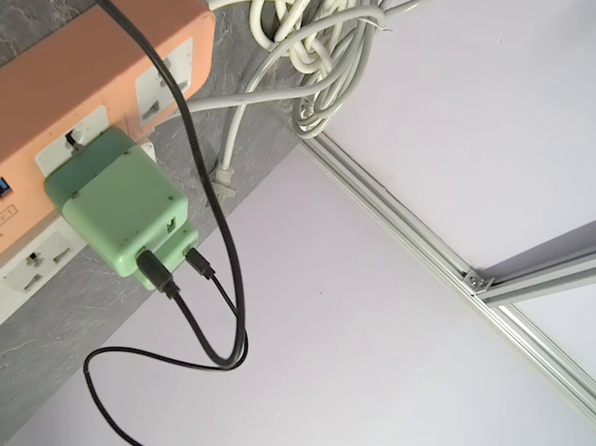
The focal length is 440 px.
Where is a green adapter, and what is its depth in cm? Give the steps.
Position in the image: (114, 196)
Endpoints: (89, 244), (164, 174)
Size in pixels = √((164 − 89)² + (244 − 174)²) = 103 px
Real size ≈ 4.0 cm
Distance = focal length × real size / size in pixels = 440 × 4.0 / 103 = 17.1 cm
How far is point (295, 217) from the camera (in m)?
0.748
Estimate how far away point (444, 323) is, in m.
0.733
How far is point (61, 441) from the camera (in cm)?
64.3
